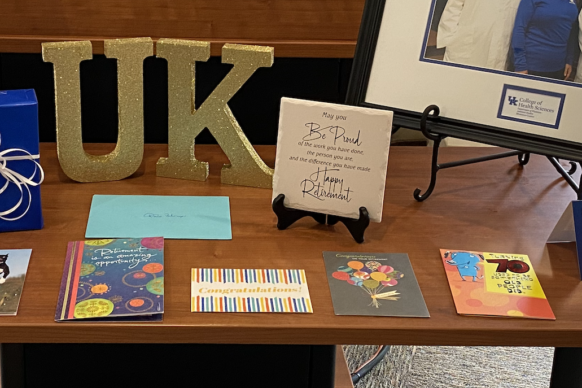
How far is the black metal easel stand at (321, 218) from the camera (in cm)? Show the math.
Endpoints: (272, 209), (369, 223)
Real size ≈ 13.1 cm
Size in the image = √((369 - 272)² + (223 - 209)²) = 98 px
Focal length ≈ 920 px
Distance = focal length · real size / size in the image = 920 · 13.1 / 98 = 123.0 cm
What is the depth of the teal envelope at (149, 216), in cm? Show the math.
Endpoints: (88, 216), (230, 219)
Real size ≈ 19.5 cm
Size in the image = √((230 - 88)² + (219 - 216)²) = 142 px
Distance = focal length · real size / size in the image = 920 · 19.5 / 142 = 126.3 cm
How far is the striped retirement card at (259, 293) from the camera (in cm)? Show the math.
Endpoints: (191, 290), (308, 290)
Real size ≈ 14.0 cm
Size in the image = 308 - 191 = 117 px
Distance = focal length · real size / size in the image = 920 · 14.0 / 117 = 110.1 cm
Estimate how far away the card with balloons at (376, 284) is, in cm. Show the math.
Endpoints: (324, 253), (429, 316)
Real size ≈ 14.8 cm
Size in the image = √((429 - 324)² + (316 - 253)²) = 122 px
Distance = focal length · real size / size in the image = 920 · 14.8 / 122 = 111.6 cm
